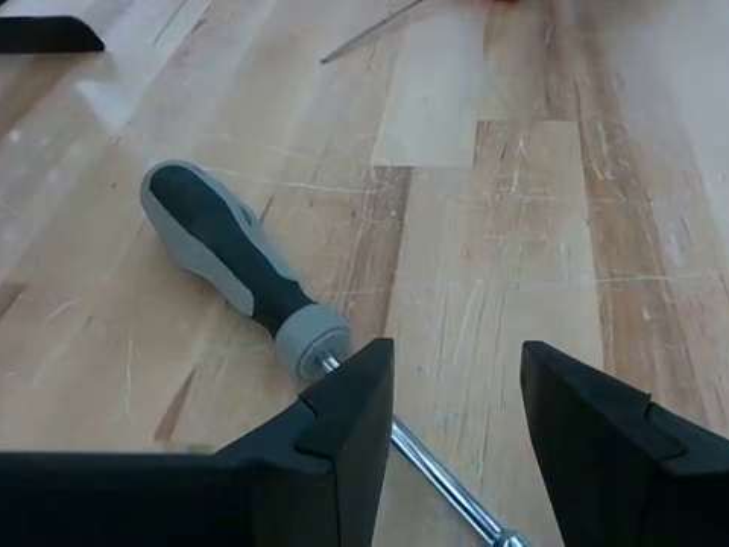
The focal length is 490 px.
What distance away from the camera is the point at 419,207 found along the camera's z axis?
19.6 centimetres

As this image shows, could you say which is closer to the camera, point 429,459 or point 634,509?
point 634,509

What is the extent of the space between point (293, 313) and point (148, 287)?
0.243 ft

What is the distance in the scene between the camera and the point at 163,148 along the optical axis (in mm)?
249

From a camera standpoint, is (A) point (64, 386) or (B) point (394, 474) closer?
(B) point (394, 474)

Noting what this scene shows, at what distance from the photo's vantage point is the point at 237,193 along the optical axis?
0.219m

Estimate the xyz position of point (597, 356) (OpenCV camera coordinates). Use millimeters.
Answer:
(72, 26, 145)

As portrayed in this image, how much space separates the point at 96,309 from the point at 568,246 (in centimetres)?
17.5

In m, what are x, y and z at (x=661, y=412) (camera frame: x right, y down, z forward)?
(0.043, 0.020, 0.067)

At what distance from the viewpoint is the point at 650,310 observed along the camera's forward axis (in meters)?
0.151

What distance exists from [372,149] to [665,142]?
12.6cm

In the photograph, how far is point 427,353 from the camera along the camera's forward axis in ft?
0.512

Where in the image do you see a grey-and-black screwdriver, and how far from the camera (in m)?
[236,274], 0.160 m

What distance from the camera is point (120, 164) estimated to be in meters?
0.247

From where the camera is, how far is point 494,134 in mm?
216

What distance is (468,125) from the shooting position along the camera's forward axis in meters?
0.223

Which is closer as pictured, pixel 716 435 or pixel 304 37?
pixel 716 435

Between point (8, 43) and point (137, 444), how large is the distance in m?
0.301
